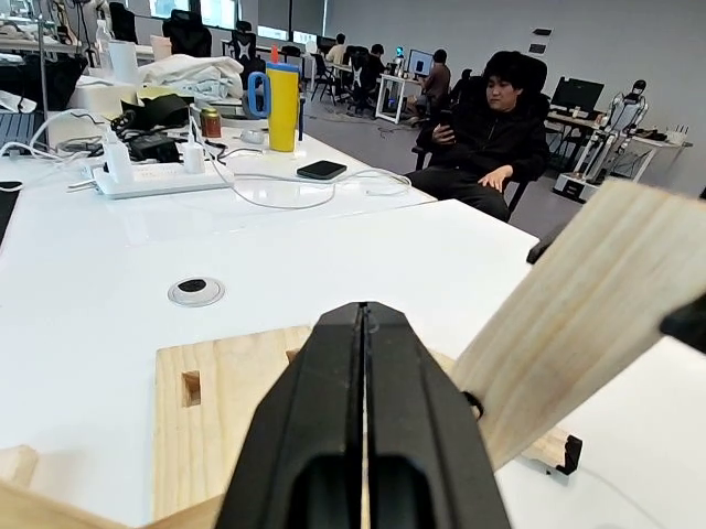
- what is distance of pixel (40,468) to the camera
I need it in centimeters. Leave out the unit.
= 21.5
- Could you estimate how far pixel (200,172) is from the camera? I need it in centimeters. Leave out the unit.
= 63.2
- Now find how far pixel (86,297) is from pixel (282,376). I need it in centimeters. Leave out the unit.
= 39.8
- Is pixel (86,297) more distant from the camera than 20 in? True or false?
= False
